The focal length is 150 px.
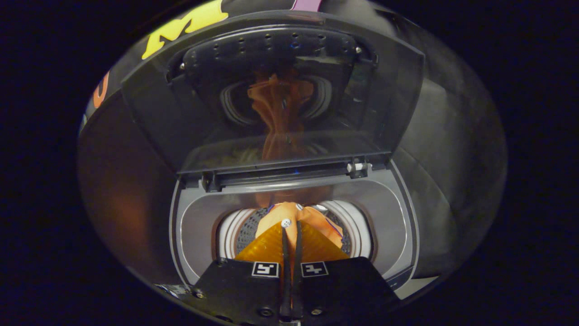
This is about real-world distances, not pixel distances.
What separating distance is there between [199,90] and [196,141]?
81 millimetres

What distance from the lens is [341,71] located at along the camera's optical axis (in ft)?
0.347

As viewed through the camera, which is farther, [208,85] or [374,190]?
[374,190]

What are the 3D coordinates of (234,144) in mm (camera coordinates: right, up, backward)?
(-74, 29, -169)

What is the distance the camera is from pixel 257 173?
8.19 inches

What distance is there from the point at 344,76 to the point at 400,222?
220 millimetres

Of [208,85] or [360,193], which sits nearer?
[208,85]

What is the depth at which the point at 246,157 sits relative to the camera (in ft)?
0.618

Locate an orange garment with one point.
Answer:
[312,217]

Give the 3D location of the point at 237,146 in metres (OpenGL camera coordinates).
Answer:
(-0.071, 0.026, -0.173)

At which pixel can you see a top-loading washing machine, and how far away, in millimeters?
(398, 212), 156 millimeters

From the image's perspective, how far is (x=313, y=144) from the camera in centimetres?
18.2

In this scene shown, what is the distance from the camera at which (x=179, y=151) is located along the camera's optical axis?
16.5cm

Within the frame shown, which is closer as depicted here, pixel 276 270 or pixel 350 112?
pixel 276 270

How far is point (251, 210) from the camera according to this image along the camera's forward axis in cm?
21.6

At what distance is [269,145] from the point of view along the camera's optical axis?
177 mm

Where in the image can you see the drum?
[358, 235]

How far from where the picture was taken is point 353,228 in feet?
0.647

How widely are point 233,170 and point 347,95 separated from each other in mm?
187

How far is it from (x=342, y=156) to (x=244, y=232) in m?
0.194
